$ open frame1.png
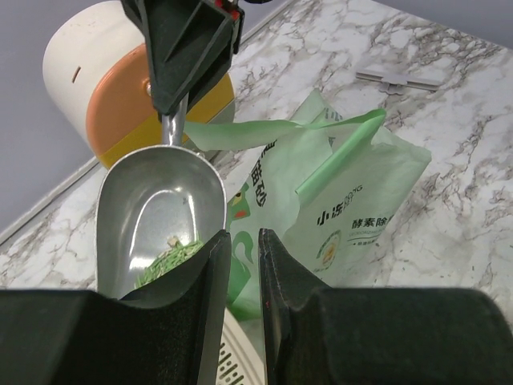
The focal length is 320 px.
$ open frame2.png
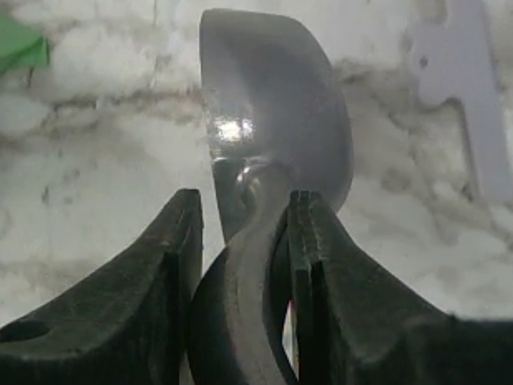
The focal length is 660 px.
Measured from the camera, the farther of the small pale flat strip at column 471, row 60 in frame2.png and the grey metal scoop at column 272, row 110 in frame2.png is the small pale flat strip.
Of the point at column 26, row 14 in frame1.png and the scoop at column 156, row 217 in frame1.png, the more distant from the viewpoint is the point at column 26, row 14 in frame1.png.
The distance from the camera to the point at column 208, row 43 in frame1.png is 219 millimetres.
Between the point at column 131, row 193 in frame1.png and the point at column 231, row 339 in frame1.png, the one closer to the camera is the point at column 131, row 193 in frame1.png.
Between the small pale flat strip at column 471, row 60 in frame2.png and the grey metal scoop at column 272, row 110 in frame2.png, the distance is 188 millimetres.
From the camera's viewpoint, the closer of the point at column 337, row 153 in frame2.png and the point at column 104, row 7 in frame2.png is the point at column 337, row 153 in frame2.png.
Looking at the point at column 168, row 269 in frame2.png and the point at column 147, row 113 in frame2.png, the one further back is the point at column 147, row 113 in frame2.png.
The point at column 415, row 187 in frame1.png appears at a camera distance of 489 millimetres.
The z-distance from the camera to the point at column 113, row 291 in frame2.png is 90 millimetres.
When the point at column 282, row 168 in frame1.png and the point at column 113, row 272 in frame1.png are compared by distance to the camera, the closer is the point at column 113, row 272 in frame1.png.
